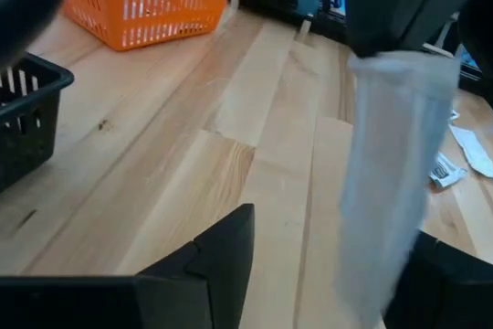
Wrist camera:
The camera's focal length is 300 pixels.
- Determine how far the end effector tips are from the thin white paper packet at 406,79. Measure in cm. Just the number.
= 6.5
